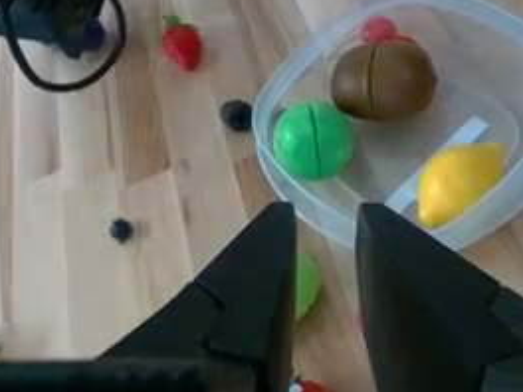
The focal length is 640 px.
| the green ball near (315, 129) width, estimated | 47 millimetres |
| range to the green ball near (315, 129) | 374 millimetres |
